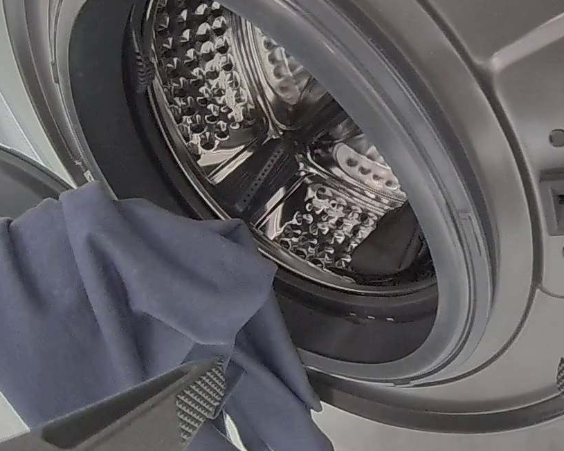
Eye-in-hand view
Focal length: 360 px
distance camera to pixel (361, 3) (cm)	8
pixel (295, 266) / pixel (522, 372) distance (cm)	26
real distance pixel (506, 75) to pixel (361, 3) (cm)	4
depth to pixel (506, 75) (cm)	7
camera-to-pixel (295, 266) distance (cm)	39
distance between pixel (191, 247) and pixel (448, 229) (cm)	14
